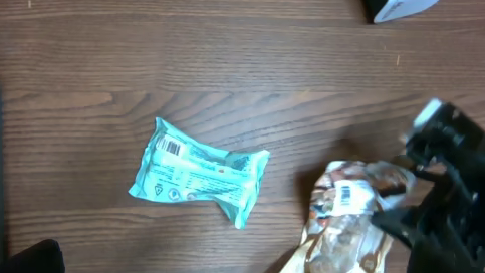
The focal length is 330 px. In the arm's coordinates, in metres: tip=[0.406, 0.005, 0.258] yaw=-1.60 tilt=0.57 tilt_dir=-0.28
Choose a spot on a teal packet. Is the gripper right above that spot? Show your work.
Teal packet: pixel (190, 171)
Where the gripper would land: (191, 199)
Offset right in the image ≈ -0.002 m
Offset up in the image ≈ 0.029 m
Image right, in the arm's axes = (cos(yaw), sin(yaw)) = (cos(-1.60), sin(-1.60)) = (-0.029, -1.000)
Image up, in the arm's axes = (-sin(yaw), cos(yaw)) = (1.000, -0.029)
Move = offset right × image right + offset up × image up = -0.002 × (-0.029, -1.000) + 0.029 × (1.000, -0.029) = (0.029, 0.001) m
Goal = tip + move = (0.406, 0.005) + (0.029, 0.001) = (0.435, 0.006) m
Length of the move = √(0.029² + 0.001²) = 0.029 m
Lined up (within 0.02 m)? 0.029 ≥ 0.02, so no
